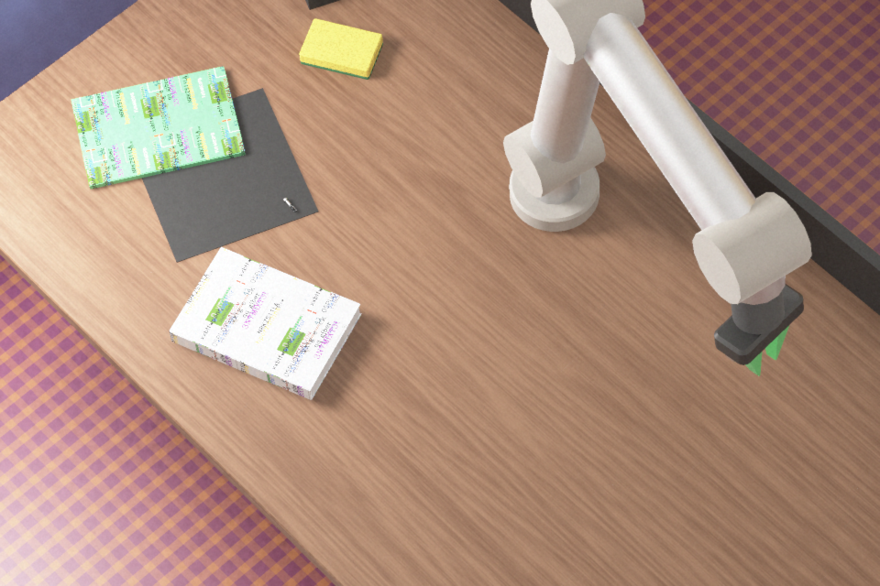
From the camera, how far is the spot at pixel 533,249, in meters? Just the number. 3.99
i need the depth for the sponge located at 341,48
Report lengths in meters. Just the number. 4.17
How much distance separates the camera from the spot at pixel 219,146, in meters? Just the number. 4.10
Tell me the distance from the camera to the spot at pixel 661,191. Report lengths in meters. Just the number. 4.04
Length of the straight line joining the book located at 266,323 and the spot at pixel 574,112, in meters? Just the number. 0.57
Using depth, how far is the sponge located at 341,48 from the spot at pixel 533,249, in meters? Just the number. 0.47
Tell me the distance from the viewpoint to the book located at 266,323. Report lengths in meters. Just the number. 3.91
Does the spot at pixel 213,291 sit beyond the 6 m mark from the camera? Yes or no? No
